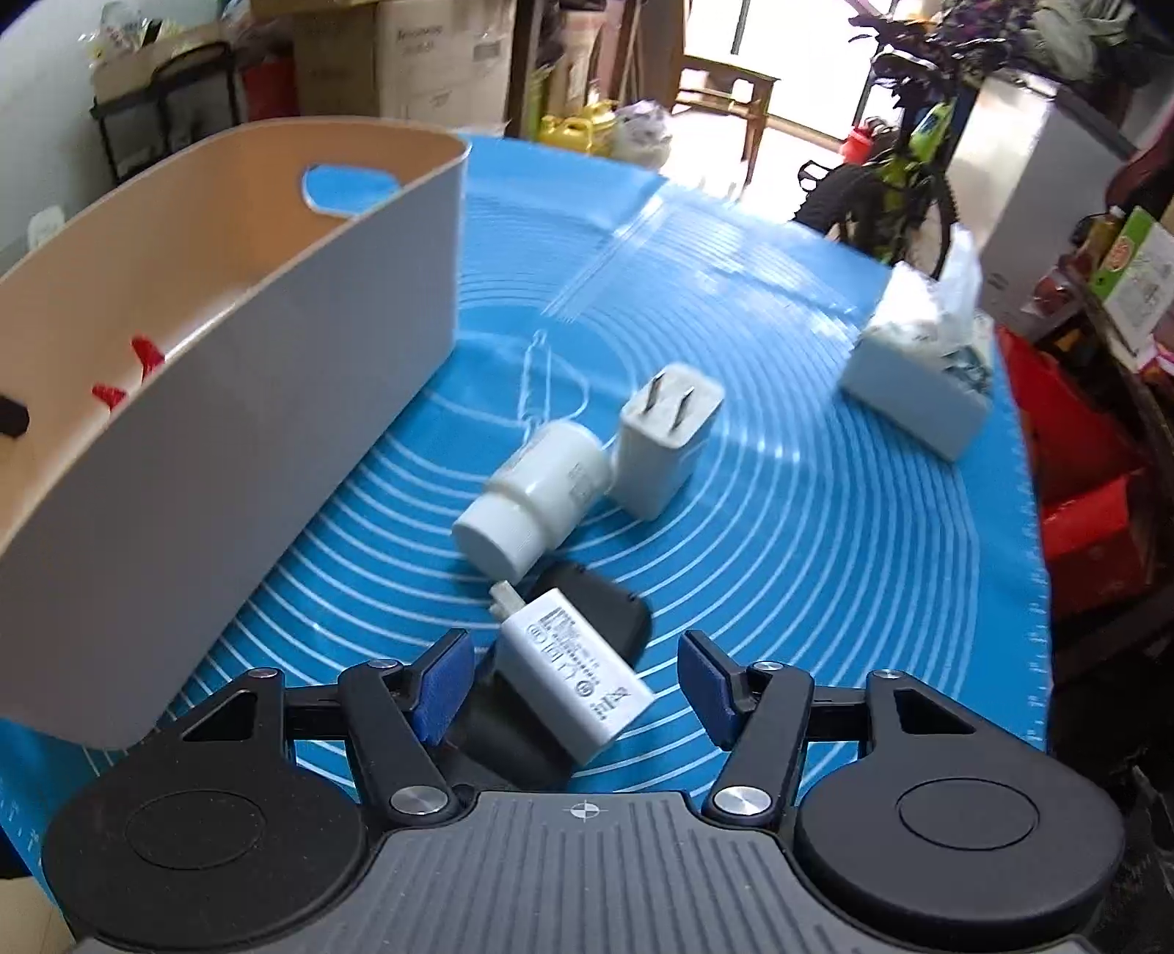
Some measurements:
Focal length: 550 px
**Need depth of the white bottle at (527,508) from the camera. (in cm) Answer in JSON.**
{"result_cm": 19.5}

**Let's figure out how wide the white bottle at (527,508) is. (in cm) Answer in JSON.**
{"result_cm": 3.5}

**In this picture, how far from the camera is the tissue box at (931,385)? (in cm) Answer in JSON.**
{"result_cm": 26.3}

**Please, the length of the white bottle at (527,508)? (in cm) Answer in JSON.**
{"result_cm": 6.7}

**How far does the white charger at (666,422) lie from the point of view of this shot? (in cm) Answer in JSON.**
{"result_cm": 20.4}

